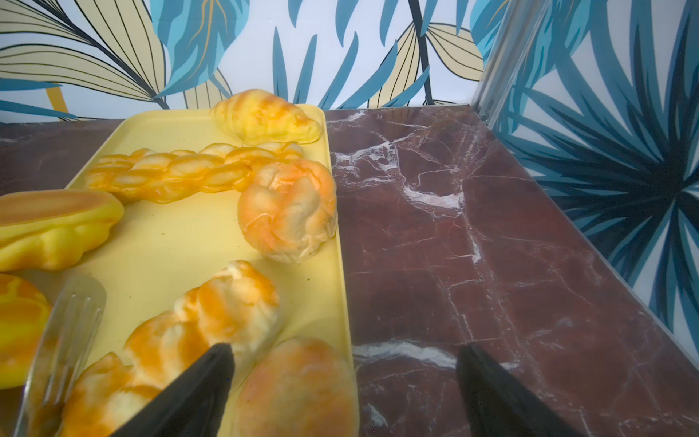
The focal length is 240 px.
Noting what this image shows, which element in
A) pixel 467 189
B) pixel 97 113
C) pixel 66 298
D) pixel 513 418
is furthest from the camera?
pixel 97 113

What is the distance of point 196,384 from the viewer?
7.4 centimetres

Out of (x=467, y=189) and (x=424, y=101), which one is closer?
(x=467, y=189)

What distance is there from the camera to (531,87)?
1.190 feet

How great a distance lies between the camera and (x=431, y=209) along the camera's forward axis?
25.9 centimetres

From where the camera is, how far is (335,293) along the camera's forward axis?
194mm

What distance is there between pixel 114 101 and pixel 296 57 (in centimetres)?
29.0

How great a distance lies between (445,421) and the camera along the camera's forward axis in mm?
150

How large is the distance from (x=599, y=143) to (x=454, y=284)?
248mm

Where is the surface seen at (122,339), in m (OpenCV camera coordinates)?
(-0.155, 0.081, 0.172)

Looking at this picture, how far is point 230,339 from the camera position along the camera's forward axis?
0.139 meters

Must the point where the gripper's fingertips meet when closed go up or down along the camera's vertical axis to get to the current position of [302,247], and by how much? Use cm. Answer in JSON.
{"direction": "up", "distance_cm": 2.8}

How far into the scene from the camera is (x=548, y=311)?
194 millimetres

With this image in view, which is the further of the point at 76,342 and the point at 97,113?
the point at 97,113

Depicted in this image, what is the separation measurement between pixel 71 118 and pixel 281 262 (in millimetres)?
454

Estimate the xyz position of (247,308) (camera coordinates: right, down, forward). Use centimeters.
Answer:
(-5.8, 5.3, 14.8)

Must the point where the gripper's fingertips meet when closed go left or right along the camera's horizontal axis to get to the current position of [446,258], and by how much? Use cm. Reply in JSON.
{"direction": "right", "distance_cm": 9.3}

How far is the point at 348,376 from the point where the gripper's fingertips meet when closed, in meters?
0.050

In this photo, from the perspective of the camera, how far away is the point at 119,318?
0.181m

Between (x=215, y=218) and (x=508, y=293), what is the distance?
10.69 inches

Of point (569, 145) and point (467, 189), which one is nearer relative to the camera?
point (467, 189)

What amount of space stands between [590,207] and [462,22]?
29.3 cm

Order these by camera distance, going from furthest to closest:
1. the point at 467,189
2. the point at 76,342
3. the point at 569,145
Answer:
the point at 569,145 → the point at 467,189 → the point at 76,342

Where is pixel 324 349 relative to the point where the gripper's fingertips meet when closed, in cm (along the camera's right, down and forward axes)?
(-1.2, 2.2, 4.6)

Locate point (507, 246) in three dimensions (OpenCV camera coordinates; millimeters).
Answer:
(155, 27, 232)

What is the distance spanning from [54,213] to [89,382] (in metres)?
0.130

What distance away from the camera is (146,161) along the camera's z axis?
0.252 m
